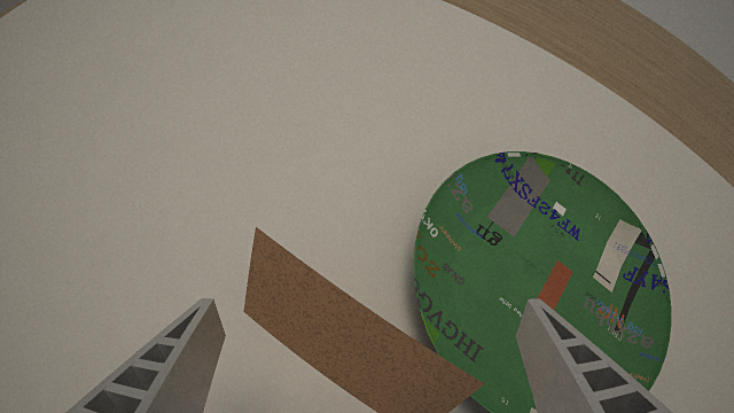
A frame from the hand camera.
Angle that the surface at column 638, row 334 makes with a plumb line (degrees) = 61
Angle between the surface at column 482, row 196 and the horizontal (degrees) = 28
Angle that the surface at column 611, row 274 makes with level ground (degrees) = 0
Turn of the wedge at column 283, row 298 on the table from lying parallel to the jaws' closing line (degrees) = 35
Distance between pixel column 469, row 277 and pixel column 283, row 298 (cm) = 13.3
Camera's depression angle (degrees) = 57
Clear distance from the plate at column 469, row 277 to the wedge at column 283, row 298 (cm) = 0.6
